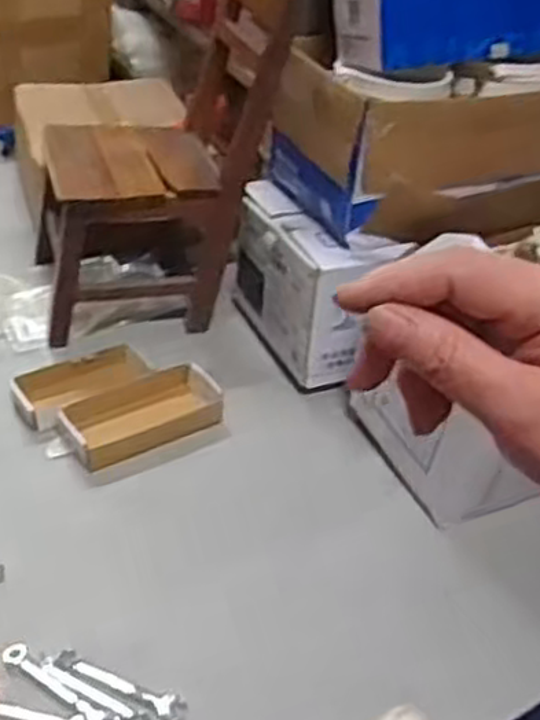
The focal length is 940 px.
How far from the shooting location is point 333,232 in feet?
4.63

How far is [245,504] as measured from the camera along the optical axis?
1425 millimetres

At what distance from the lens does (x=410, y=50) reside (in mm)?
1309

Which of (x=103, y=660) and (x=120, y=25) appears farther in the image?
(x=120, y=25)

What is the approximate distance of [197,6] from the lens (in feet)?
6.00

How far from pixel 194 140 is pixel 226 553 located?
678 millimetres

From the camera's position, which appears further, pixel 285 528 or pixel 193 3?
pixel 193 3

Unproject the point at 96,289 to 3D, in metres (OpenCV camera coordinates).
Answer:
(-0.277, -0.115, 1.494)

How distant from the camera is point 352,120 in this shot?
132.1 centimetres

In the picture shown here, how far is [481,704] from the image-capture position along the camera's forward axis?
4.139ft

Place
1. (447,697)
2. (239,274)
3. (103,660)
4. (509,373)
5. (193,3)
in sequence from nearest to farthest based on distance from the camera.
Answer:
1. (509,373)
2. (103,660)
3. (447,697)
4. (239,274)
5. (193,3)

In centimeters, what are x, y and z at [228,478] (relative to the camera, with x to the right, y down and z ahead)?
(-6.2, 17.3, 142.2)

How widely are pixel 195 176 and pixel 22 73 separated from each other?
0.85 metres

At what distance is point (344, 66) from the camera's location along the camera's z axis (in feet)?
4.41

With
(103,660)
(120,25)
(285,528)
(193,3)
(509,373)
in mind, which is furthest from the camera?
(120,25)

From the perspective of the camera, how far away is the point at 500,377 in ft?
0.94

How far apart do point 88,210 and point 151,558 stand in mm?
510

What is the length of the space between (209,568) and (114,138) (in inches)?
27.46

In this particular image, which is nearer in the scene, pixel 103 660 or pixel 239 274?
pixel 103 660

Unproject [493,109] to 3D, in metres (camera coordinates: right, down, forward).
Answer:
(0.345, -0.387, 1.422)

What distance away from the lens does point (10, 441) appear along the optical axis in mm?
1339

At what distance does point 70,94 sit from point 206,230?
22.99 inches

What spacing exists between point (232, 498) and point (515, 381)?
115.9 cm
